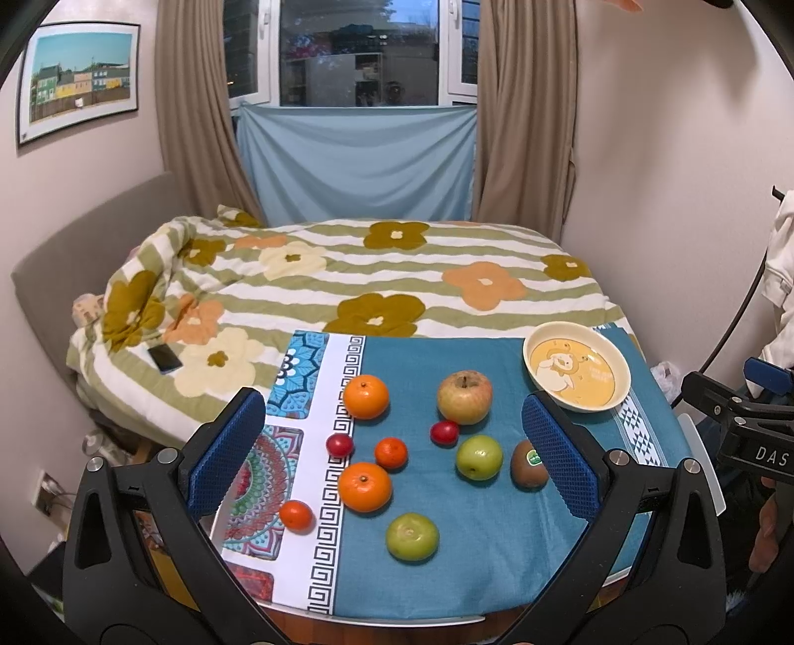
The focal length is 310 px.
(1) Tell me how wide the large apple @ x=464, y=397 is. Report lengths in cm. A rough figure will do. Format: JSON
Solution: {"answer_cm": 7}
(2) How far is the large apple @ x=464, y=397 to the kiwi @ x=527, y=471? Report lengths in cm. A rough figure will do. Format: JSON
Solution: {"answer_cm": 12}
